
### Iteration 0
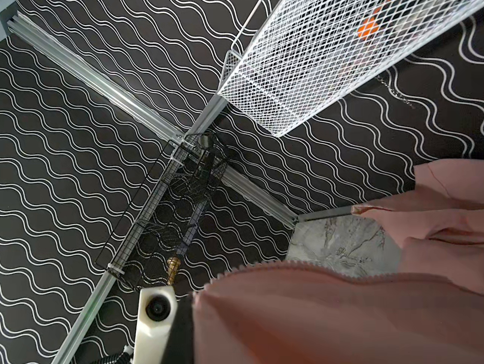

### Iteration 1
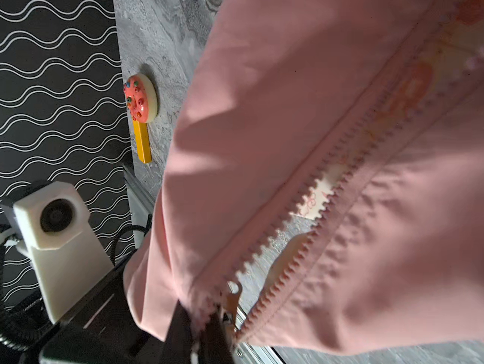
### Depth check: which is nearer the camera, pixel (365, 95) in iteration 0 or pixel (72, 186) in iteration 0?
pixel (365, 95) in iteration 0


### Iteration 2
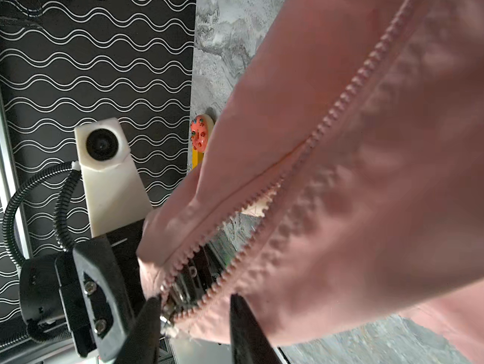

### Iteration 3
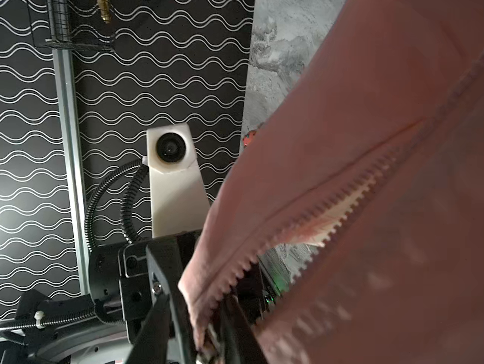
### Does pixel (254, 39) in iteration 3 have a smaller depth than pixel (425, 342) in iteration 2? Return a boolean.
False

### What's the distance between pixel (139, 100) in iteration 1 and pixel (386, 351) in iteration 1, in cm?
35.0

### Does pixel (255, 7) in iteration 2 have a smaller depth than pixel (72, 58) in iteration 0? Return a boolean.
True

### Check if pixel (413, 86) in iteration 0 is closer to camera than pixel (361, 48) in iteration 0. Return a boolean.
False

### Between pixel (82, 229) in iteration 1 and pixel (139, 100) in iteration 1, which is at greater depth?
pixel (139, 100) in iteration 1

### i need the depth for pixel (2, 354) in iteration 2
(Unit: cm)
25.7

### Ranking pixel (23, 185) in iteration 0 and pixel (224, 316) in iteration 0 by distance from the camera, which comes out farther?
pixel (23, 185) in iteration 0

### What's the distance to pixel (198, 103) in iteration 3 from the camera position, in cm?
59.4

